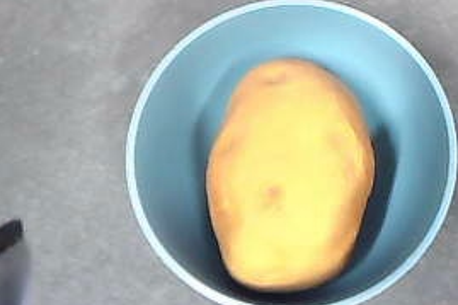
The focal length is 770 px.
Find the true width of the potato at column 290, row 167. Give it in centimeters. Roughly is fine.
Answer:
It measures about 6 centimeters.
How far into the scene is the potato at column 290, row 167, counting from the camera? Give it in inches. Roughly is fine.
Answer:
I'd say 11 inches.
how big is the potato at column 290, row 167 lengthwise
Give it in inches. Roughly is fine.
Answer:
About 3 inches, I think.
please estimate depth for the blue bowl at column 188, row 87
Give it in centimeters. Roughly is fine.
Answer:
Depth: 31 centimeters.
